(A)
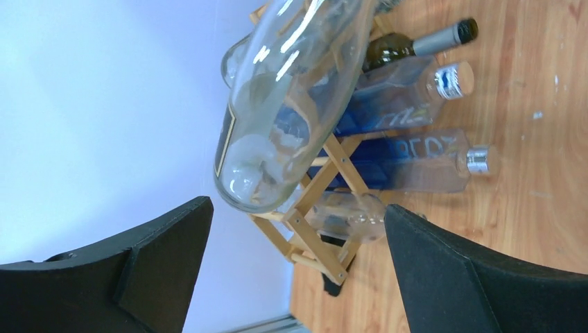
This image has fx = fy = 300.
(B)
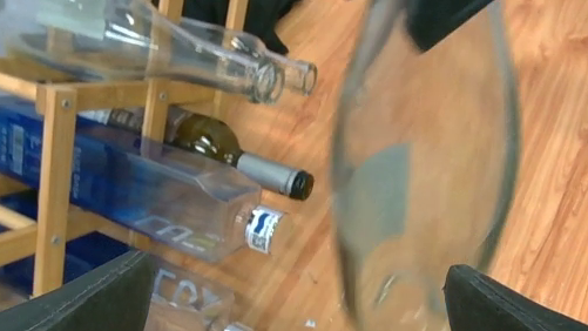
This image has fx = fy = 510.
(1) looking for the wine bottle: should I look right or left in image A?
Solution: right
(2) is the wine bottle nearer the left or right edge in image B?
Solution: left
